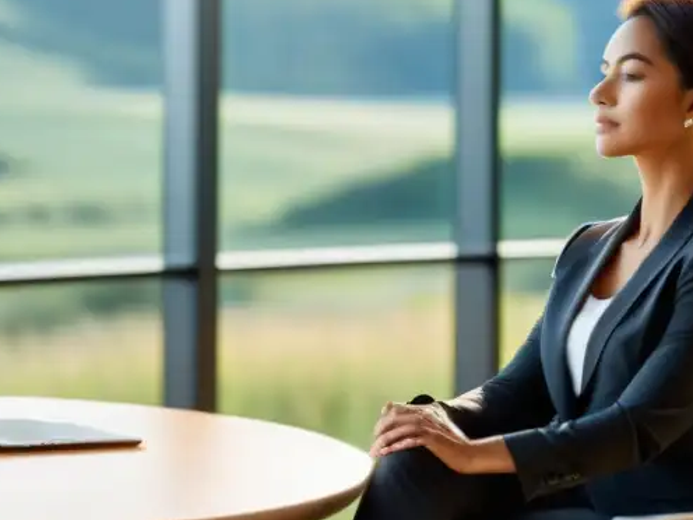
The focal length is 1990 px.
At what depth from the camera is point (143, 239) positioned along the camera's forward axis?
5.40m

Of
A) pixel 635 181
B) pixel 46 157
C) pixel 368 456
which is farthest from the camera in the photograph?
pixel 635 181

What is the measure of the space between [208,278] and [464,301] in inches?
30.5

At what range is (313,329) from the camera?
5.09 m

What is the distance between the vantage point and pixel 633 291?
3.08m

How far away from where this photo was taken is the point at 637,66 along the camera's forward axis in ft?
10.3

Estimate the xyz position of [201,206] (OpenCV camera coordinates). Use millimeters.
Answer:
(-311, -116, 4293)

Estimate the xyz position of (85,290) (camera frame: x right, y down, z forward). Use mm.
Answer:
(-564, 65, 4330)

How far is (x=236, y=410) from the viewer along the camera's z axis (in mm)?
5018

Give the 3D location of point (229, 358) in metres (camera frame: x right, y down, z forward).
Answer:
(-0.29, 0.24, 4.95)

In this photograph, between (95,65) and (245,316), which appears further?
(95,65)

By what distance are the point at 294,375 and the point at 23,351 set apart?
0.89 metres

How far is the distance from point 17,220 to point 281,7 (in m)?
1.36

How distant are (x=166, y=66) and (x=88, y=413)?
1527 millimetres

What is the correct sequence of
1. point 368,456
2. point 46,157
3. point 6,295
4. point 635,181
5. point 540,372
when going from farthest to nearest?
point 635,181
point 46,157
point 6,295
point 540,372
point 368,456

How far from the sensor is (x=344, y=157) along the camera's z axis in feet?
20.4

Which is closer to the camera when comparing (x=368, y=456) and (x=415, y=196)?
(x=368, y=456)

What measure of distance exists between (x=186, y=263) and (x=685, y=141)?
149 centimetres

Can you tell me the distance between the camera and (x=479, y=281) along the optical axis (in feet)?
15.8

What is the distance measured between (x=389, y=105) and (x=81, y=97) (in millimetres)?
1052

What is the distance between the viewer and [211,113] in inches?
169

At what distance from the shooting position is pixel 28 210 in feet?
18.3

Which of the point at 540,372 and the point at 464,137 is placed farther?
the point at 464,137
